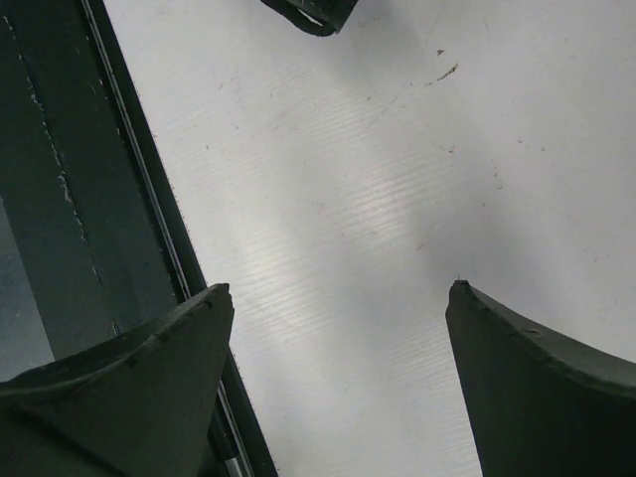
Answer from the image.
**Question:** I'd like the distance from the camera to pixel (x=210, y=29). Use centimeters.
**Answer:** 34.6 centimeters from the camera.

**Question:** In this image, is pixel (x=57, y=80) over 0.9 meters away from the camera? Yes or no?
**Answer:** no

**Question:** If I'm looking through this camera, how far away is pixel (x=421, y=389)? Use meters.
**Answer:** That's 0.314 meters.

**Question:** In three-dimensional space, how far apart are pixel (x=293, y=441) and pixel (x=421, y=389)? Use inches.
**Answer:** About 4.4 inches.

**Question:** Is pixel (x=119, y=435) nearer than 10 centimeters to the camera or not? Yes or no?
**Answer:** yes

